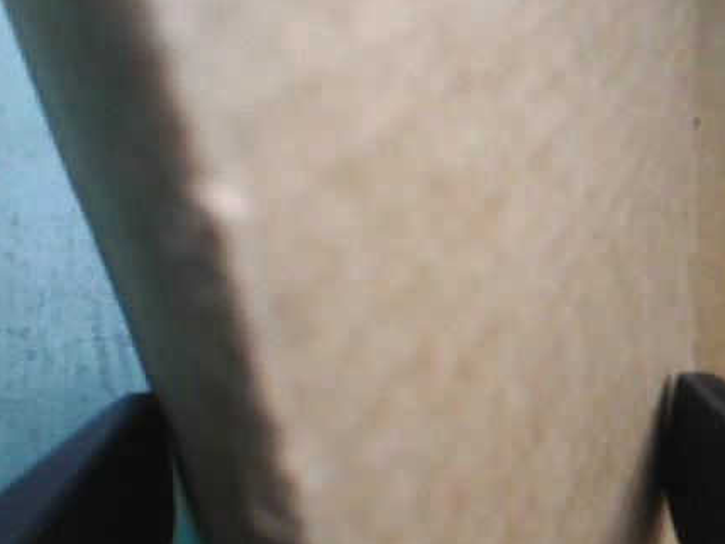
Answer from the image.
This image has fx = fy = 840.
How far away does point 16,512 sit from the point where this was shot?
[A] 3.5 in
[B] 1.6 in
A
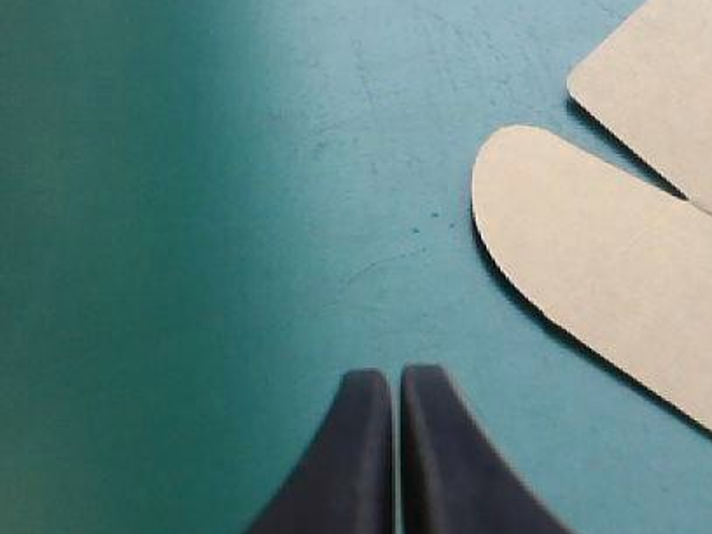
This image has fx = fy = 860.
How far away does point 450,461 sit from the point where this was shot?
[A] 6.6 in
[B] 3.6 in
B
